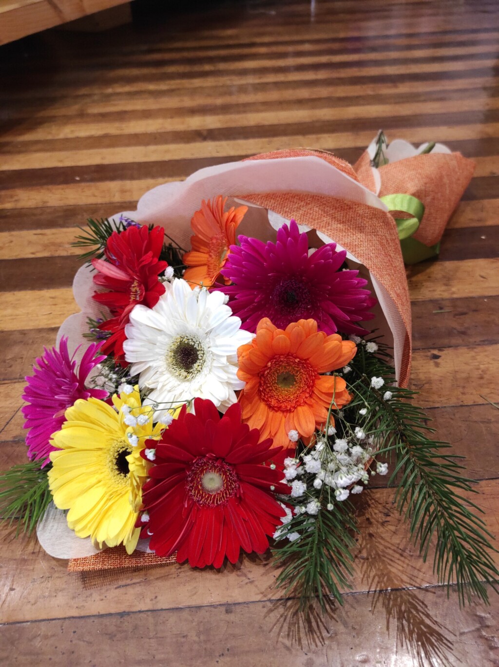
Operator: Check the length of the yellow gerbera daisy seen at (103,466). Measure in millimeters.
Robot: 101 mm
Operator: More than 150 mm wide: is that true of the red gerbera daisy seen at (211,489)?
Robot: no
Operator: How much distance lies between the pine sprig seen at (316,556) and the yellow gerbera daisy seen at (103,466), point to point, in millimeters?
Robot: 156 mm
